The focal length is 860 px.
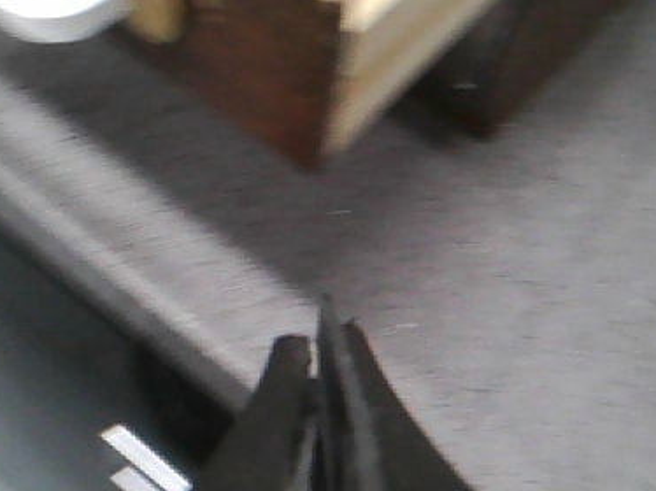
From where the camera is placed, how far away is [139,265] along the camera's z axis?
1.234ft

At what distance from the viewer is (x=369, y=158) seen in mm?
423

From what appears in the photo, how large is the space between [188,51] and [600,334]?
0.226 meters

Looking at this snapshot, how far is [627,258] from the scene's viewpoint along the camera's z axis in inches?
16.18

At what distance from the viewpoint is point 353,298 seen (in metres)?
0.379

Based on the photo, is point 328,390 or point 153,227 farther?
point 153,227

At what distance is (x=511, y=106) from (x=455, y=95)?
0.030 metres

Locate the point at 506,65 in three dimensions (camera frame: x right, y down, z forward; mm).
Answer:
(83, -83, 397)

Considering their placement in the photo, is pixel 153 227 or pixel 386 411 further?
pixel 153 227

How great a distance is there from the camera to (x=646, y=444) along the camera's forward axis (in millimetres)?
361

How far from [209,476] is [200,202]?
32.3 centimetres

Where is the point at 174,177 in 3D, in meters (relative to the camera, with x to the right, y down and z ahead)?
(-0.072, -0.032, 0.403)

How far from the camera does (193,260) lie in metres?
0.380

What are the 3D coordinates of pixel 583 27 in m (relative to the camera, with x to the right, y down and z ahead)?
(0.137, -0.117, 0.461)

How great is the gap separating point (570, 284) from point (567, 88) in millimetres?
127

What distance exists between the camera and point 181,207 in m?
0.395

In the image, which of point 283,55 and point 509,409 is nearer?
point 283,55

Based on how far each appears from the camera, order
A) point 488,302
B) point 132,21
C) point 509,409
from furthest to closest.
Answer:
point 488,302, point 509,409, point 132,21

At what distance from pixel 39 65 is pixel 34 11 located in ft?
0.635

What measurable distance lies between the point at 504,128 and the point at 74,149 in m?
0.216

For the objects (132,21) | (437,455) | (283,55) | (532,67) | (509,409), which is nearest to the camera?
(437,455)

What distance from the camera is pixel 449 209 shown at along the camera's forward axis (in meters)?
0.413

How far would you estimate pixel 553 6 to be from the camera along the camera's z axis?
0.377 metres
